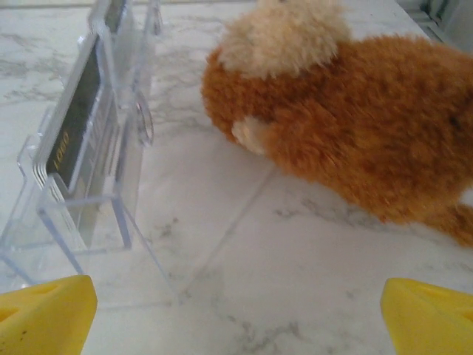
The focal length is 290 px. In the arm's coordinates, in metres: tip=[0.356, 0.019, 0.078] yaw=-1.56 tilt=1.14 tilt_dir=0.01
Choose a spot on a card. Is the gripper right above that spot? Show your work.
Card: pixel (74, 126)
Spot straight below the gripper: (240, 340)
Gap right in the picture: about -0.057 m
Gap up in the picture: about 0.049 m
Picture right, in the arm's axes = (cos(yaw), sin(yaw)) = (cos(-1.56), sin(-1.56)) = (0.011, -1.000)
Picture up, in the arm's axes = (-sin(yaw), cos(yaw)) = (1.000, 0.011)
Move = gap right * picture right + gap up * picture up = -0.057 * (0.011, -1.000) + 0.049 * (1.000, 0.011) = (0.048, 0.058) m
New position = tip + move = (0.356, 0.019) + (0.048, 0.058) = (0.404, 0.077) m
Distance to move = sqrt(0.048^2 + 0.058^2) = 0.075 m
Lined up (within 0.02 m)? 0.075 >= 0.02, so no
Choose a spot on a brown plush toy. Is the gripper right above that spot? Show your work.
Brown plush toy: pixel (347, 111)
Spot straight below the gripper: (240, 340)
Gap right in the picture: about 0.053 m
Gap up in the picture: about 0.083 m
Picture right, in the arm's axes = (cos(yaw), sin(yaw)) = (cos(-1.56), sin(-1.56)) = (0.011, -1.000)
Picture up, in the arm's axes = (-sin(yaw), cos(yaw)) = (1.000, 0.011)
Move = gap right * picture right + gap up * picture up = 0.053 * (0.011, -1.000) + 0.083 * (1.000, 0.011) = (0.084, -0.052) m
New position = tip + move = (0.356, 0.019) + (0.084, -0.052) = (0.440, -0.033) m
Distance to move = sqrt(0.084^2 + (-0.052)^2) = 0.099 m
Lined up (within 0.02 m)? 0.099 >= 0.02, so no
